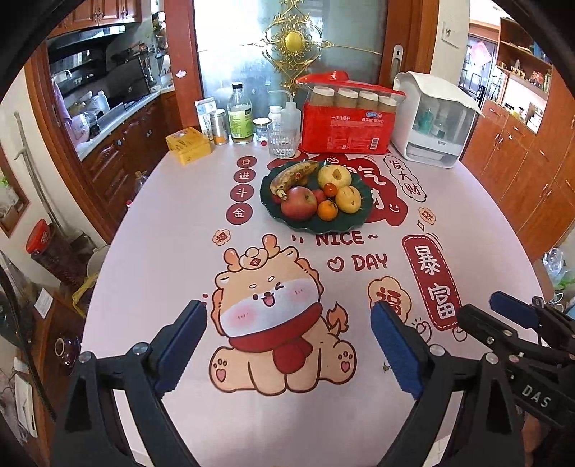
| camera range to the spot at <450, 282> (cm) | 34.4 |
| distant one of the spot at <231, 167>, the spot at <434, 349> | spot at <231, 167> |
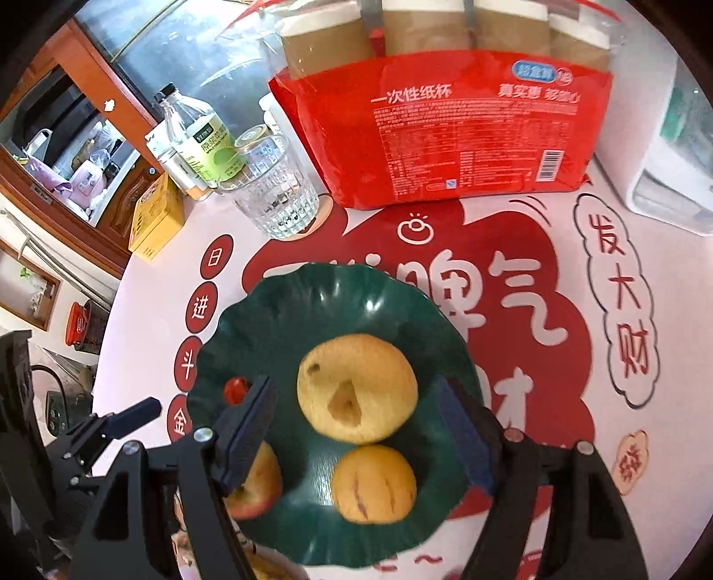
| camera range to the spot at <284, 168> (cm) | 21.5 |
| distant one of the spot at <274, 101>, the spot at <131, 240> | spot at <131, 240> |
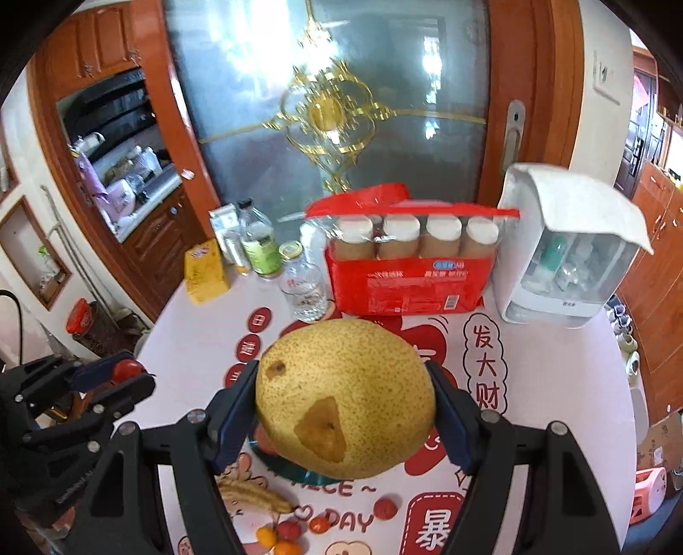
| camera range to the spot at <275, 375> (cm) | 8.7 |
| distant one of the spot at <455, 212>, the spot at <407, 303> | spot at <407, 303> |
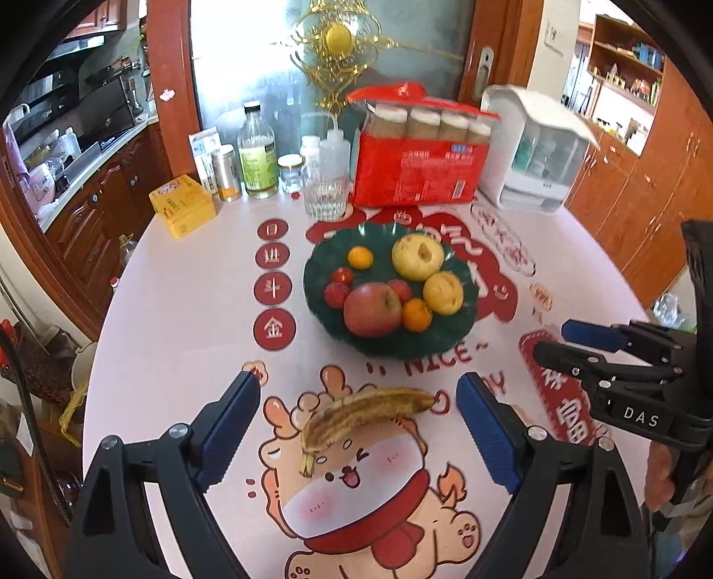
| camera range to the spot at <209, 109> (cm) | 41.9 |
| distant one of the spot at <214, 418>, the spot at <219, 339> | spot at <219, 339> |
